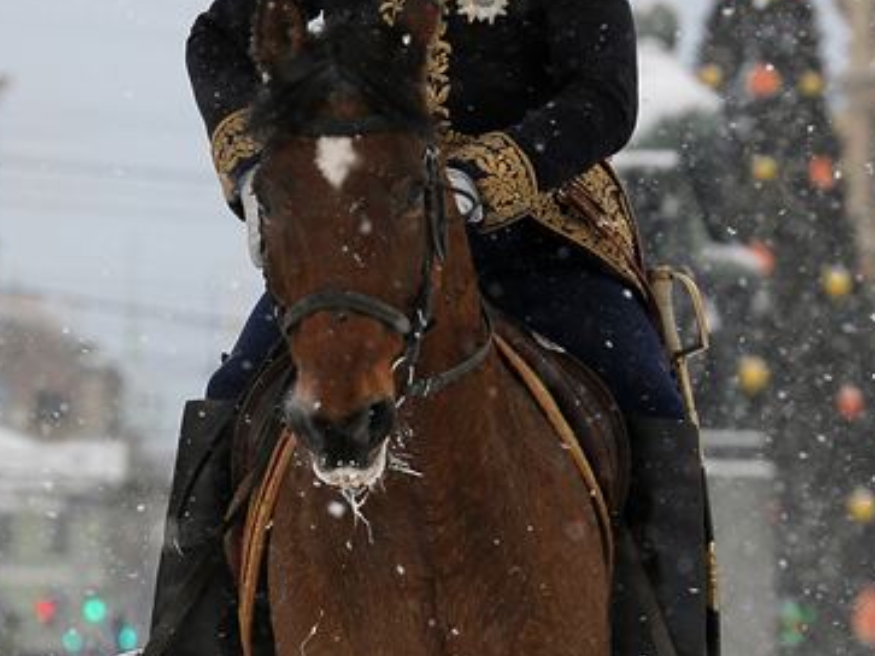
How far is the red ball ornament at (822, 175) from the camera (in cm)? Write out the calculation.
Opposite edges: (822, 155), (822, 190)
Actual size: about 31.6 cm
Size in the image = 190 - 155 = 35 px
Focal length: about 3730 px
Distance = focal length * actual size / size in the image = 3730 * 31.6 / 35 = 3367.7 cm
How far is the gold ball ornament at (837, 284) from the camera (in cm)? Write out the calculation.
Opposite edges: (837, 264), (837, 299)
Actual size: about 32.3 cm
Size in the image = 299 - 264 = 35 px
Distance = focal length * actual size / size in the image = 3730 * 32.3 / 35 = 3442.3 cm
